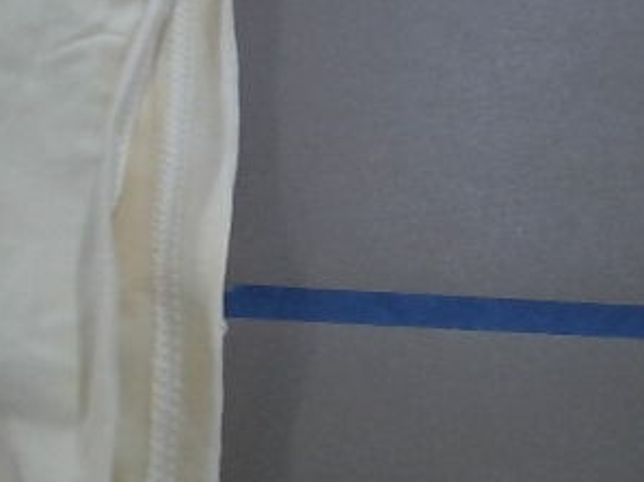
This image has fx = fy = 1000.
The spot at [117, 158] lies at roughly 11.3 in from the camera.
The distance from the camera to the spot at [357, 398] is 10.6 in.
The spot at [292, 128] sits 11.8 in from the camera.
Taking depth into account, the spot at [435, 247] and the spot at [178, 301] are 3.0 in apart.
